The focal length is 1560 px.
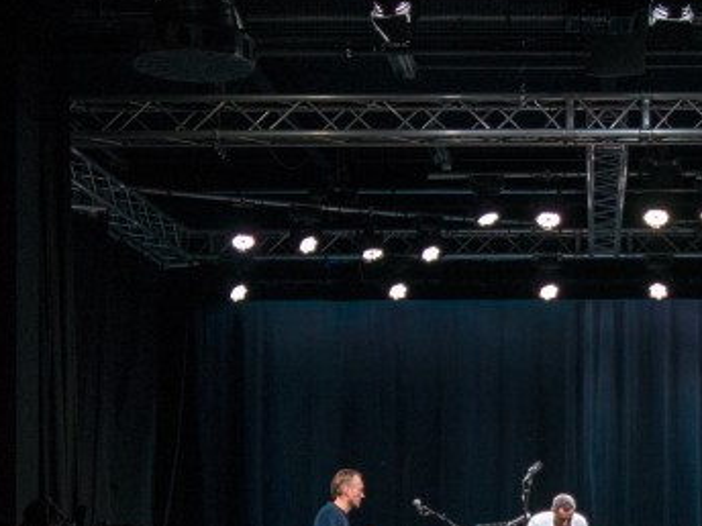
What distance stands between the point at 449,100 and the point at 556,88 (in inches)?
28.5

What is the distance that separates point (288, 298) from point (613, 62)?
8.38 metres

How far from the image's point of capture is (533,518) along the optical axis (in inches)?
488

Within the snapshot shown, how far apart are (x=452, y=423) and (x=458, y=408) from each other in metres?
0.16

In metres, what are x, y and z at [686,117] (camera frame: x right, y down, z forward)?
(2.51, -1.10, 11.55)

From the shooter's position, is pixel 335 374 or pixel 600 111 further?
pixel 335 374

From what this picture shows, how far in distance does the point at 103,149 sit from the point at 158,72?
4.77 metres

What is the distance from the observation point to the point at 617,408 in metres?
15.8

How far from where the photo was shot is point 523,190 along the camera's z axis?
1306cm

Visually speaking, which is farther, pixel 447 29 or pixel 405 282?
pixel 405 282

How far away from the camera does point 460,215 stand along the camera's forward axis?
1430 centimetres

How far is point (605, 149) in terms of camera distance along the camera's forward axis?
12.0 meters

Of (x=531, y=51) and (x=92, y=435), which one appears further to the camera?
(x=92, y=435)

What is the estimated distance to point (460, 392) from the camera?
1601 centimetres

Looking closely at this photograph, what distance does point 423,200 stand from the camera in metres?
14.6

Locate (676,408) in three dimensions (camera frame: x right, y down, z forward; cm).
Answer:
(330, 149, 1565)

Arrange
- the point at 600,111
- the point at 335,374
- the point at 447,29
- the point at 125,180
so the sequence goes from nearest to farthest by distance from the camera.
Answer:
the point at 447,29, the point at 600,111, the point at 125,180, the point at 335,374

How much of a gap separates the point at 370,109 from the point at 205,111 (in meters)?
1.12

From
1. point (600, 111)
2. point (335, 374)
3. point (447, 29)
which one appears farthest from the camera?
point (335, 374)

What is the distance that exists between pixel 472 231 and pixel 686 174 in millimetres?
2450

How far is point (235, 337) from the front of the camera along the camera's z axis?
16243 millimetres

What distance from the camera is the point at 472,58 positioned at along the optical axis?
9.95 m

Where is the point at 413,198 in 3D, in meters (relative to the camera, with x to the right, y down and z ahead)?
(0.57, -0.59, 14.51)
